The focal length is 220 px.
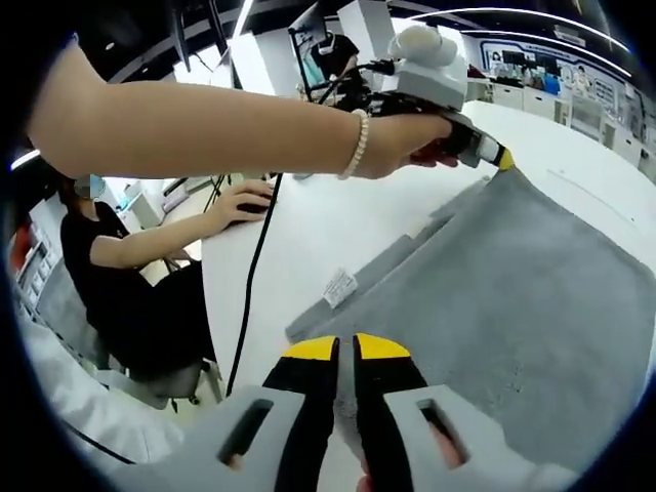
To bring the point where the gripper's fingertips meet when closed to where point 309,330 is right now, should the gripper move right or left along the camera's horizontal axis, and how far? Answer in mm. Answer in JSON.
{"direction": "left", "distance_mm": 38}

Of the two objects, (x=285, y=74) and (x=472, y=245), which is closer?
(x=472, y=245)

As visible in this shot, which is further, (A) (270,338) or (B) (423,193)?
(B) (423,193)

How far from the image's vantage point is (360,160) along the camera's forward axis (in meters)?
0.150

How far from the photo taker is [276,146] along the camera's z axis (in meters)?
0.121

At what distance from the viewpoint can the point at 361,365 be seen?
77 millimetres

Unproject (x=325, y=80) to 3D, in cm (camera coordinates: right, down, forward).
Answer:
(-11.2, -126.2, 138.6)

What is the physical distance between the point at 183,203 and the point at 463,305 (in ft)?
14.159

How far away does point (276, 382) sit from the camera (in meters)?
0.065

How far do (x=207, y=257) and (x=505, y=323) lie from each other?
1.314 ft

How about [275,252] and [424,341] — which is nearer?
[424,341]

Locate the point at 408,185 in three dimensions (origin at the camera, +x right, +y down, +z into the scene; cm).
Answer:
(10.4, -8.2, 30.9)

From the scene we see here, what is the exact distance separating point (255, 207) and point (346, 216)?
174 millimetres

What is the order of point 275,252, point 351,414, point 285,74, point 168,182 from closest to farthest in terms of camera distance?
point 351,414 → point 275,252 → point 168,182 → point 285,74

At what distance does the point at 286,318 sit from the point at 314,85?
1.767 metres

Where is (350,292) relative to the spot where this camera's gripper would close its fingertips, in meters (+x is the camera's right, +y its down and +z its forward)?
(-0.002, -0.008, 0.060)

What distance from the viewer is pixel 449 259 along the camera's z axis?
0.194 m

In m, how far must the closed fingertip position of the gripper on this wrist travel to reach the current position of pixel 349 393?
0.057

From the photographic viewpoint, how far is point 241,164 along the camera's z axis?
0.123 meters

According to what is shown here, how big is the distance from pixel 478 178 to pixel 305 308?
0.305 meters

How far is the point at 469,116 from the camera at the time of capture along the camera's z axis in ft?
1.772

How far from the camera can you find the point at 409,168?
13.62 inches

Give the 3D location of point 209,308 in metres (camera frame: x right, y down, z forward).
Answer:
(-0.164, 0.087, 0.228)

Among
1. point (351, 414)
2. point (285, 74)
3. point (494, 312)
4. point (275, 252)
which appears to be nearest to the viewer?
point (351, 414)

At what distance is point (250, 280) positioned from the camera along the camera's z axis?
0.800 ft

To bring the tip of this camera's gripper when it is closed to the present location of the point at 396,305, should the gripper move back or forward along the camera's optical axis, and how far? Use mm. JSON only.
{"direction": "forward", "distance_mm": 48}

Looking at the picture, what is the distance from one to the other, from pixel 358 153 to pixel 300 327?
0.153 meters
